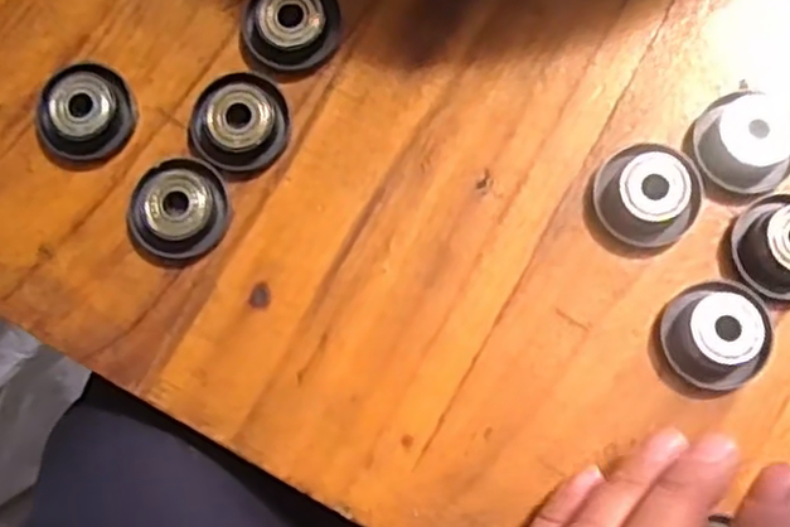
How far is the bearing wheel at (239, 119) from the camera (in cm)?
27.9
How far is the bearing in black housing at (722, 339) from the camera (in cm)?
25.7
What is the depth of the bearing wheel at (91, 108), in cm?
28.1
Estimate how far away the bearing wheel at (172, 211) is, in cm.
27.6
